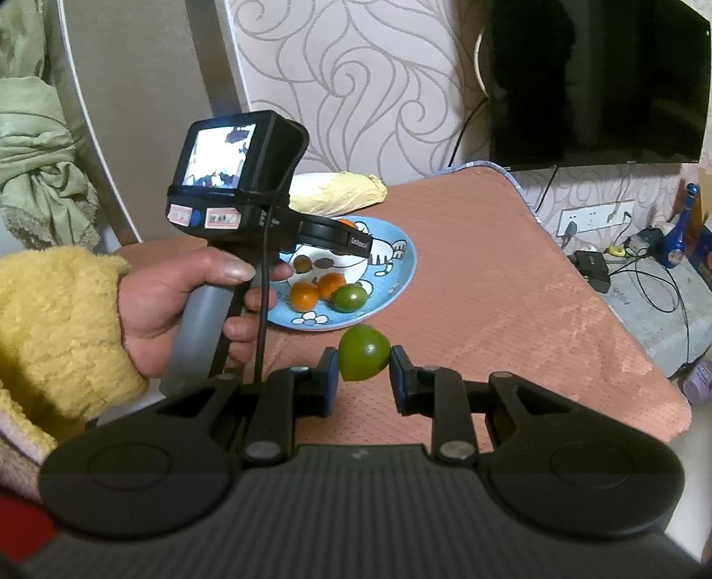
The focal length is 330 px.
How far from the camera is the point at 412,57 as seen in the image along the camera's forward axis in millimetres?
540

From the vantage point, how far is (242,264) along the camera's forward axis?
0.629 feet

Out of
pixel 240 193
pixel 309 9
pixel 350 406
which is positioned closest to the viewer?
pixel 240 193

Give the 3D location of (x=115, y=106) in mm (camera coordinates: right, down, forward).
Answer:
(-481, -329, 451)

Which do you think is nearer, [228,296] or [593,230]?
[228,296]

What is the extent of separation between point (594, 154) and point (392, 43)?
533 mm

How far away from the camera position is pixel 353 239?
0.24m

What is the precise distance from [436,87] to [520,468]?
2.256 ft

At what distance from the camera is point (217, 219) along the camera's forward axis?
17.6 cm

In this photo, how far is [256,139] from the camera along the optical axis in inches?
6.66

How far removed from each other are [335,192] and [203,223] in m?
0.33

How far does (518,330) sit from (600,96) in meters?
0.63

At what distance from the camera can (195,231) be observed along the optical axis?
0.18 metres

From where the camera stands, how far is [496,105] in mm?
535

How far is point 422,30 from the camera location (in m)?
0.51

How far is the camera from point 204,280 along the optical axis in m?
0.19

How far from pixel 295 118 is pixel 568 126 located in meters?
0.58

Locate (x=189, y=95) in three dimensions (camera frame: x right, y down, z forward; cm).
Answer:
(-31.1, -32.4, 47.9)

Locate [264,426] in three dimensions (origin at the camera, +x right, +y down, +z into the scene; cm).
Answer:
(-2.0, 3.2, 6.3)

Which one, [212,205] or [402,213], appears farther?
[402,213]

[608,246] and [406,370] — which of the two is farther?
[608,246]

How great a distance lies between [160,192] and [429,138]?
0.58 meters

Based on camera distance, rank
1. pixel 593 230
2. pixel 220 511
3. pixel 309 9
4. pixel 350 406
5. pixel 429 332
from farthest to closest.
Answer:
1. pixel 593 230
2. pixel 309 9
3. pixel 429 332
4. pixel 350 406
5. pixel 220 511
